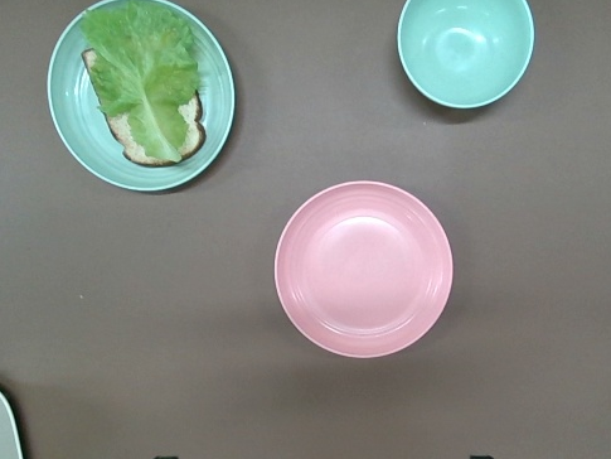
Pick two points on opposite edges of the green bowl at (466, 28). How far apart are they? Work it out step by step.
Physical size ≈ 13.5 cm
Opposite edges: (397, 41), (533, 41)
Size in pixels = 533 − 397 = 136 px
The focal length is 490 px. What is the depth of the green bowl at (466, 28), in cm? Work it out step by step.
Distance from the camera = focal length × physical size / size in pixels = 490 × 13.5 / 136 = 48.6 cm
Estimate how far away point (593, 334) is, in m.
0.575
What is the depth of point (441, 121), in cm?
54.0
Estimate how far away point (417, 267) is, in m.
0.559
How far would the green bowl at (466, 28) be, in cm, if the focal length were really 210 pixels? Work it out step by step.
Distance from the camera = focal length × physical size / size in pixels = 210 × 13.5 / 136 = 20.8 cm
